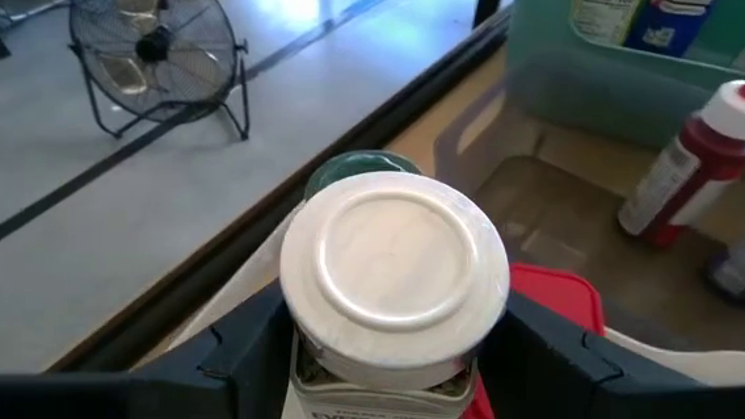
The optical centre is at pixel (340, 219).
- What is the position of the red lid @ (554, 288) in centimeters, measured from the camera along the axes x forward, y right, z down?
= (15.1, 7.6, 2.4)
- Compute the position of the green-lidded jar relative to the camera in centimeters. Axis convention: x forward, y right, z down.
= (15.8, 0.8, -2.1)
